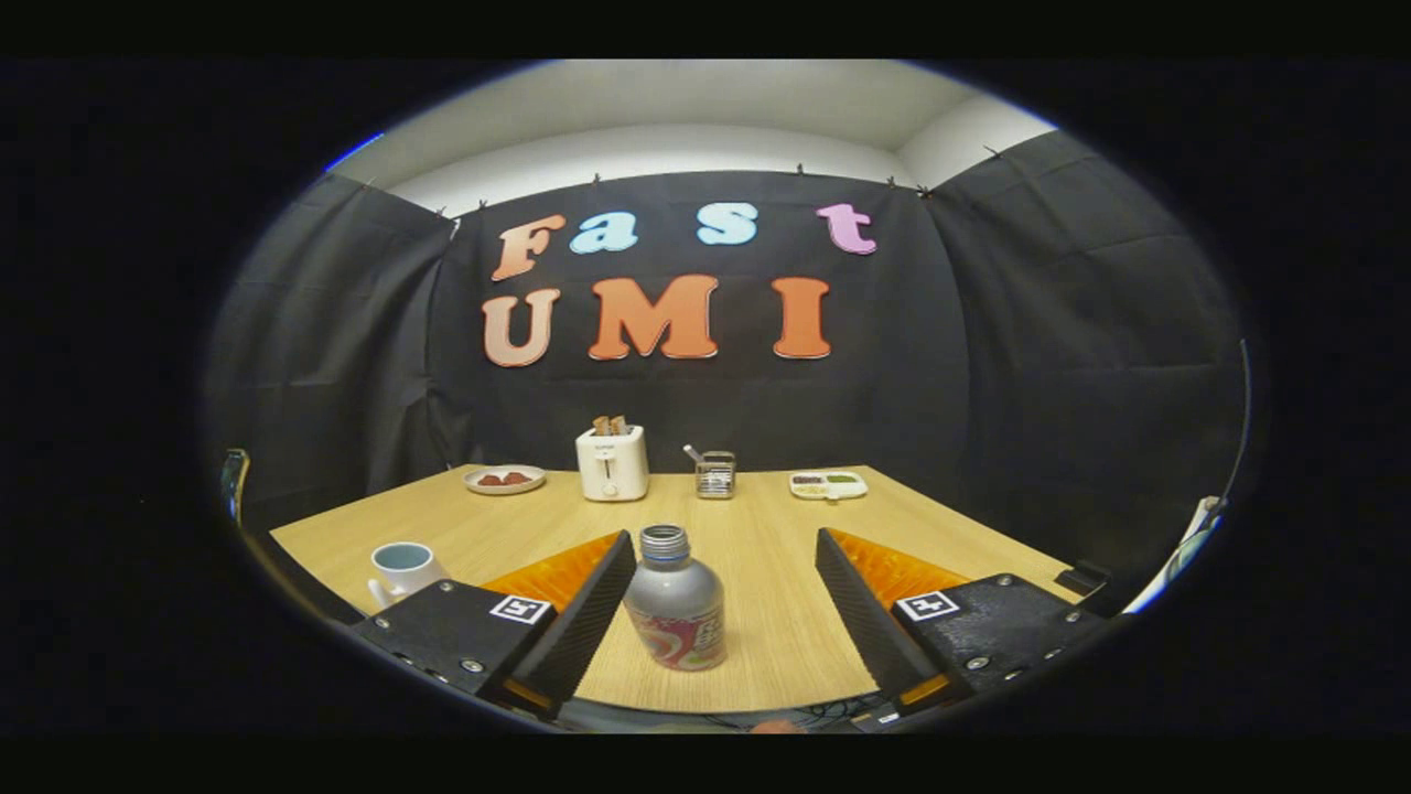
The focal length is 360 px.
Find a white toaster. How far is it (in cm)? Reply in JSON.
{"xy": [612, 462], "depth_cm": 69.3}
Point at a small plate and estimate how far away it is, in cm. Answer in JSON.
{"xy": [504, 478], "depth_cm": 78.4}
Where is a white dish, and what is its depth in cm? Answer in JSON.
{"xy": [827, 485], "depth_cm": 75.1}
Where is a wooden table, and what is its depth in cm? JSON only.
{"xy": [761, 551], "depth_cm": 48.4}
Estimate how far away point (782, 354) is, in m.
0.975
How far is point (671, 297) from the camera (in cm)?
98.6
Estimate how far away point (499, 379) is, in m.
1.027
